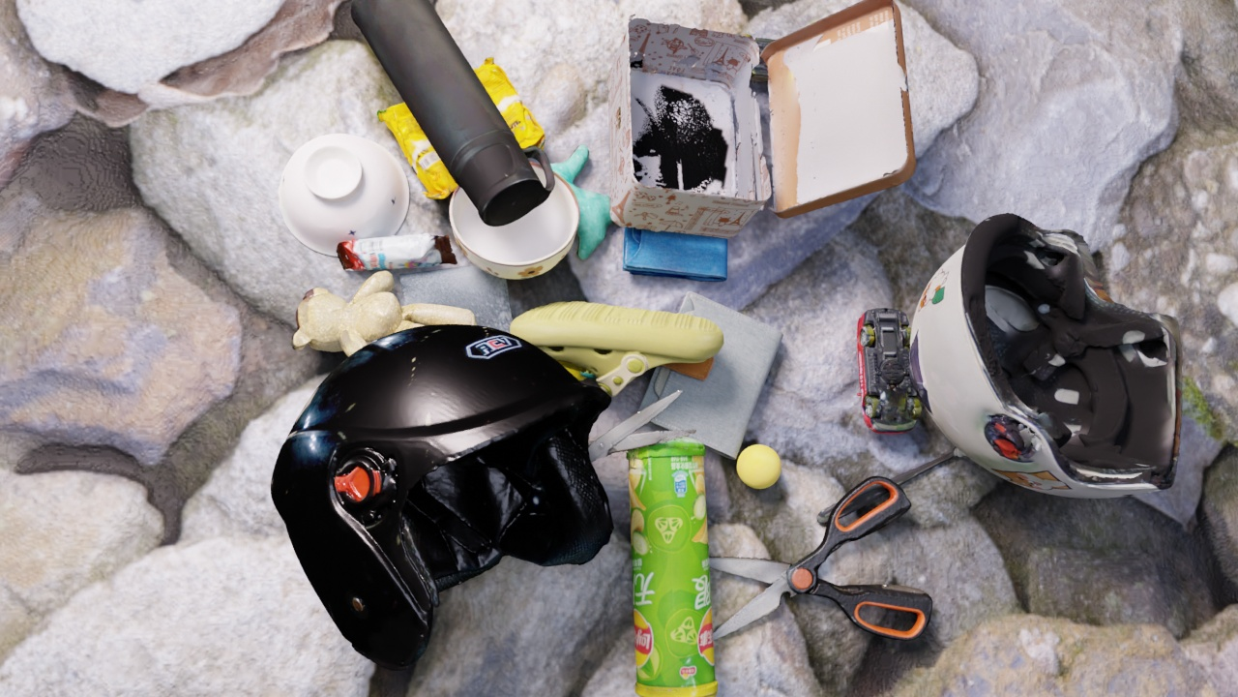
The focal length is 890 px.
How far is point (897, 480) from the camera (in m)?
0.836
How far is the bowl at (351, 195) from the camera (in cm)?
79.4
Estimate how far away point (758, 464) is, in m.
0.793
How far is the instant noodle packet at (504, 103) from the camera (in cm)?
82.8
